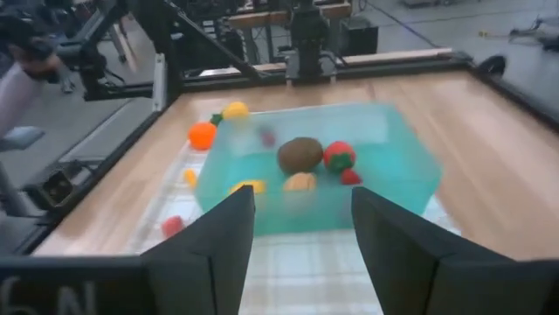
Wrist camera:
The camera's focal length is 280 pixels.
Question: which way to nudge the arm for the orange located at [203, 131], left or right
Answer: left

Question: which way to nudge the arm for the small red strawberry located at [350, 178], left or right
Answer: right

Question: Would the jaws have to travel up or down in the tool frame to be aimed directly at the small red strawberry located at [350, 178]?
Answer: down

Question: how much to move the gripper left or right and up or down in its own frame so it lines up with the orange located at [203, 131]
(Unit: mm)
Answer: left by 140 mm and down by 74 mm

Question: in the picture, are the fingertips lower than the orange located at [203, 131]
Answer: yes

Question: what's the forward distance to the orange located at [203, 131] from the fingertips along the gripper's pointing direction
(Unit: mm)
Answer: 374 mm

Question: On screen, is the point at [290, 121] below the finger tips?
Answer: no

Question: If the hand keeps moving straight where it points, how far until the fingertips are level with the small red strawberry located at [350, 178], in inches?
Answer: 9.3 in

